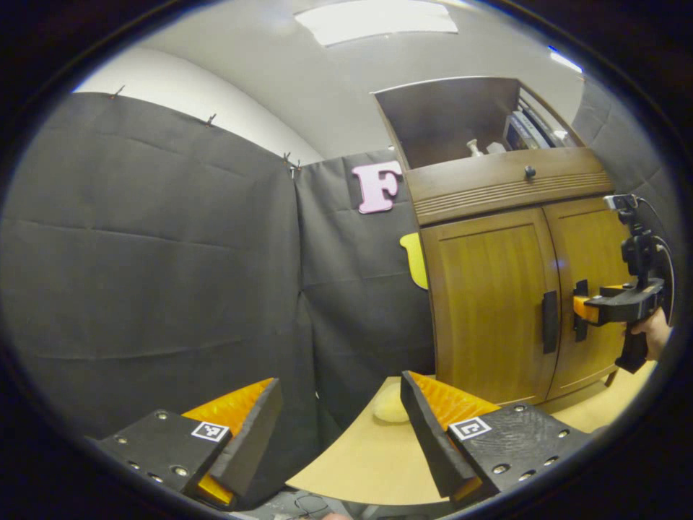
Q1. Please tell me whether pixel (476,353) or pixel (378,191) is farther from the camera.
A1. pixel (378,191)

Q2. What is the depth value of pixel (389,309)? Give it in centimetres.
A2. 47.8

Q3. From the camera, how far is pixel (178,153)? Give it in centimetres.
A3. 33.3

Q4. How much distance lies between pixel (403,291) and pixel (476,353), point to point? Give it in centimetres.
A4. 27.1

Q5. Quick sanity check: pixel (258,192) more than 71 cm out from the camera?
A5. No

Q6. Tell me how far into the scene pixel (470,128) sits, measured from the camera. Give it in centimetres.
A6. 34.8

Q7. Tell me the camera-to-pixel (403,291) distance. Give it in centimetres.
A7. 47.3

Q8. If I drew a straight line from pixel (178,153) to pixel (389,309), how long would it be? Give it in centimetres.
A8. 58.9

